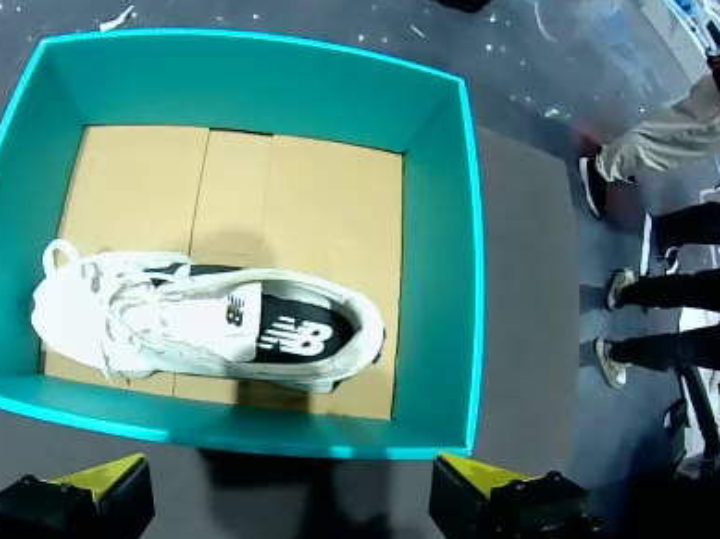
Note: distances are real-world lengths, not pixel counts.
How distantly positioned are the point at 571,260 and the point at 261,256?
1.360 ft

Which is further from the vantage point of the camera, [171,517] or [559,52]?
[559,52]

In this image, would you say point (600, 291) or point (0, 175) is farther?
point (600, 291)

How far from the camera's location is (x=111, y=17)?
1077 millimetres

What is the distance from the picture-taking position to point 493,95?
166.3 cm

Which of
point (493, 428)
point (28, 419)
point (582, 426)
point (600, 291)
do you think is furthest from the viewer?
point (600, 291)

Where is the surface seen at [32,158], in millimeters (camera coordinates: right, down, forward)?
(-270, -108, 240)

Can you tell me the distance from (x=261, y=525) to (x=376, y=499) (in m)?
0.118

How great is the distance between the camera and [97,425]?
176 millimetres

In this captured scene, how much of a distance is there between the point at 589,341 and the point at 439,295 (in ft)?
5.008

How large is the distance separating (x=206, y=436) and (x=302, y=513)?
0.630ft

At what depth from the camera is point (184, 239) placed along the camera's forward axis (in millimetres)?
346

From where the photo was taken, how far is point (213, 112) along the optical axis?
352mm

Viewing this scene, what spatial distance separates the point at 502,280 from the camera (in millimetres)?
452

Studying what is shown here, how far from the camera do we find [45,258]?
266 millimetres

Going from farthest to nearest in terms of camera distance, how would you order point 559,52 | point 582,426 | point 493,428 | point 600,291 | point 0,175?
point 559,52 > point 600,291 > point 582,426 > point 493,428 > point 0,175

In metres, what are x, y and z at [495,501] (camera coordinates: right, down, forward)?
(0.034, 0.053, 0.078)

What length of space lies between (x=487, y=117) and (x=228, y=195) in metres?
1.558

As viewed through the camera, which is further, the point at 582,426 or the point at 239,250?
the point at 582,426

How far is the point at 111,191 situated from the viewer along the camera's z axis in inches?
13.11

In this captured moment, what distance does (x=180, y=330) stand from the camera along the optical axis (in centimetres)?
24.1

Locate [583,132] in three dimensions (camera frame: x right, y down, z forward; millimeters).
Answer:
(1272, -790, 1854)

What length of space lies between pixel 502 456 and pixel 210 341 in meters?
0.357
